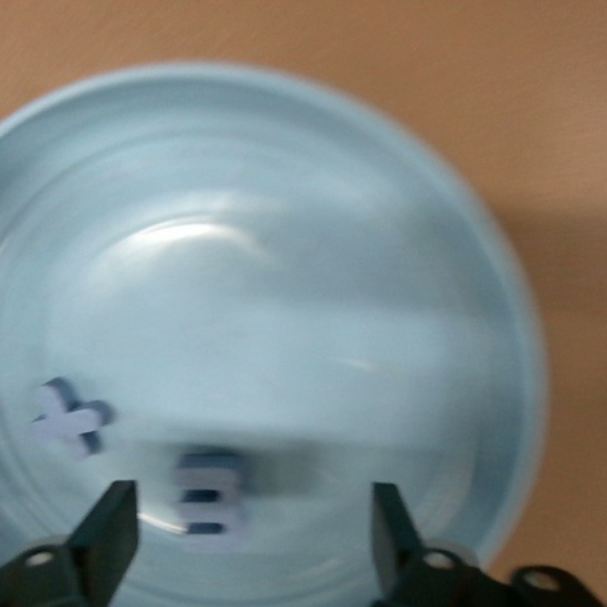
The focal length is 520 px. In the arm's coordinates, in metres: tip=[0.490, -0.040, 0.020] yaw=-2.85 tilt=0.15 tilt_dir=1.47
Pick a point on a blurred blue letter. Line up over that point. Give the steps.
Blurred blue letter: pixel (212, 491)
Where the gripper would land: (260, 485)
Gap right in the picture ≈ -0.017 m
Gap up in the picture ≈ 0.000 m
Picture right, in the arm's axes = (cos(yaw), sin(yaw)) = (cos(-2.85), sin(-2.85)) = (-0.958, -0.287)
Picture up, in the arm's axes = (-sin(yaw), cos(yaw)) = (0.287, -0.958)
Move = gap right · picture right + gap up · picture up = -0.017 · (-0.958, -0.287) + 0.000 · (0.287, -0.958) = (0.016, 0.005) m
Target = tip + move = (0.490, -0.040) + (0.016, 0.005) = (0.506, -0.035) m
Length of the move = √(0.016² + 0.005²) = 0.017 m
Lined up already (within 0.02 m)? 0.017 < 0.02, so yes
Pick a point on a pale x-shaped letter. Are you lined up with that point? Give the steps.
Pale x-shaped letter: pixel (68, 423)
Where the gripper would land: (260, 485)
Gap right in the picture ≈ -0.064 m
Gap up in the picture ≈ 0.027 m
Picture right, in the arm's axes = (cos(yaw), sin(yaw)) = (cos(-2.85), sin(-2.85)) = (-0.958, -0.287)
Picture up, in the arm's axes = (-sin(yaw), cos(yaw)) = (0.287, -0.958)
Move = gap right · picture right + gap up · picture up = -0.064 · (-0.958, -0.287) + 0.027 · (0.287, -0.958) = (0.069, -0.007) m
Target = tip + move = (0.490, -0.040) + (0.069, -0.007) = (0.559, -0.047) m
Length of the move = √(0.069² + (-0.007)²) = 0.069 m
Lined up (within 0.02 m)? 0.069 ≥ 0.02, so no
